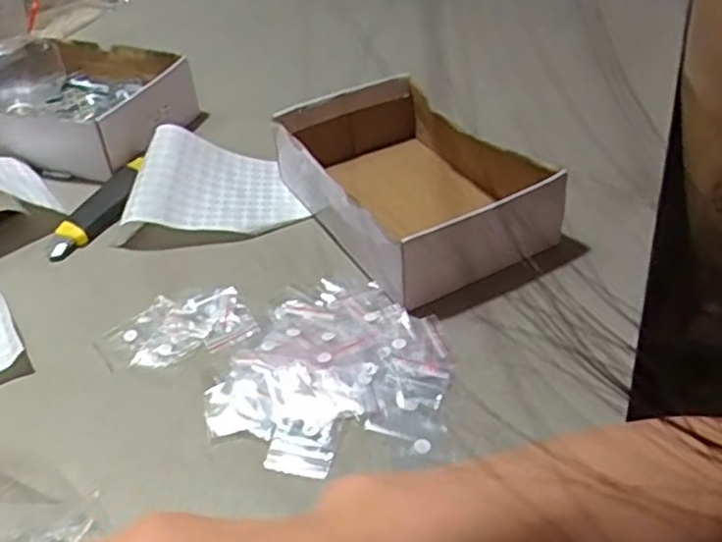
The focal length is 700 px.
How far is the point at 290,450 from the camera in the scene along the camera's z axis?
0.42 metres

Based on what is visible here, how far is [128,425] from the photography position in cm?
44.7

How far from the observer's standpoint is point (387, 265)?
0.49 meters

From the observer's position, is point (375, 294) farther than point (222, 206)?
No

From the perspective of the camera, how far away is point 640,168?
65.7cm

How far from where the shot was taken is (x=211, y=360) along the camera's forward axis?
48.1 cm

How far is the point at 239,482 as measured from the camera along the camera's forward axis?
408 mm

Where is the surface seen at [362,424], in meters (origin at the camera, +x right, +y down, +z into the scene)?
(0.001, 0.096, 0.435)

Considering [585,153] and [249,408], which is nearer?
[249,408]

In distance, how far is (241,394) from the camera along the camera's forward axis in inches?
17.64

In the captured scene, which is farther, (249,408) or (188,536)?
(249,408)

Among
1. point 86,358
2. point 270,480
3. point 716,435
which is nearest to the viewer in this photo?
point 716,435

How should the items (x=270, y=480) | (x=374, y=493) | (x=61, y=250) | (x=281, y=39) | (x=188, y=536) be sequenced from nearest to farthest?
1. (x=188, y=536)
2. (x=374, y=493)
3. (x=270, y=480)
4. (x=61, y=250)
5. (x=281, y=39)

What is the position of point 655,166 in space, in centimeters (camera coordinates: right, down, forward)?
(27.2, -9.6, 64.0)

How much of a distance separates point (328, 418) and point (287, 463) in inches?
1.52

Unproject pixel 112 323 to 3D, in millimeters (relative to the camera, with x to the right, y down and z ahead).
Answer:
(-186, 39, 521)

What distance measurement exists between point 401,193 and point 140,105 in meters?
0.28

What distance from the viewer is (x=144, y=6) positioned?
3.620 ft

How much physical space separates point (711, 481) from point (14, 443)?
0.40 metres

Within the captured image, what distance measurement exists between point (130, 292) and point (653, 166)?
1.561 ft

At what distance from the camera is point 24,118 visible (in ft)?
2.19

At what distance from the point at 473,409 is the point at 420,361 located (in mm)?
51

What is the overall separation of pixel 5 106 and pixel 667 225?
2.290 feet
